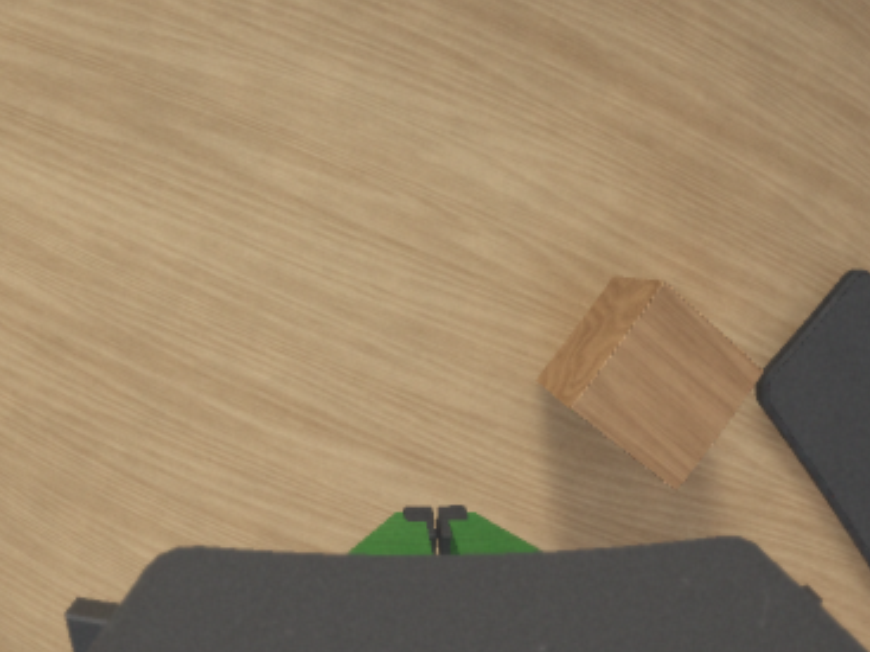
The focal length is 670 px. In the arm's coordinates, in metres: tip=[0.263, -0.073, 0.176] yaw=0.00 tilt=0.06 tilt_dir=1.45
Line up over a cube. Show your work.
Cube: pixel (650, 375)
Going straight down, the gripper lands at: (419, 432)
Offset right in the picture ≈ 0.062 m
Offset up in the picture ≈ 0.027 m
Picture right, in the arm's axes = (cos(yaw), sin(yaw)) = (cos(0.00), sin(0.00)) = (1.000, 0.000)
Picture up, in the arm's axes = (-sin(yaw), cos(yaw)) = (0.000, 1.000)
Move = offset right × picture right + offset up × picture up = 0.062 × (1.000, 0.000) + 0.027 × (0.000, 1.000) = (0.062, 0.027) m
New position = tip + move = (0.263, -0.073) + (0.062, 0.027) = (0.325, -0.046) m
Distance to move = √(0.062² + 0.027²) = 0.068 m
Lined up before moving (within 0.02 m)? 0.068 ≥ 0.02, so no
